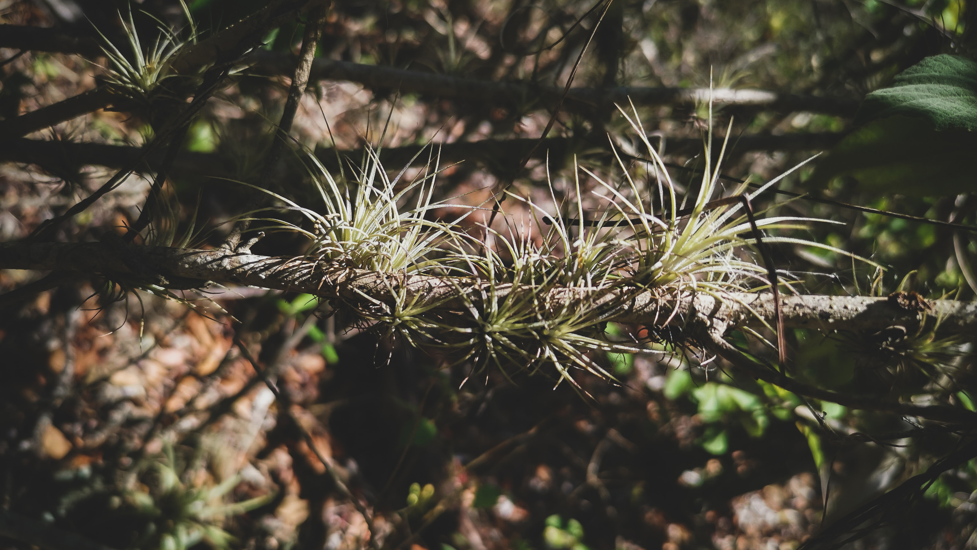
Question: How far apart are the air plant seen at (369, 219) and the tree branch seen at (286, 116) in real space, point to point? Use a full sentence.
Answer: Measured in 3D, the distance from the air plant seen at (369, 219) to the tree branch seen at (286, 116) is 0.094 metres.

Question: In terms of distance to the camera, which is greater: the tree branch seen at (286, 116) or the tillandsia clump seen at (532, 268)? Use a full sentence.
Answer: When the tree branch seen at (286, 116) and the tillandsia clump seen at (532, 268) are compared by camera distance, the farther is the tree branch.

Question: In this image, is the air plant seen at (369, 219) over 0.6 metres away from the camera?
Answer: No

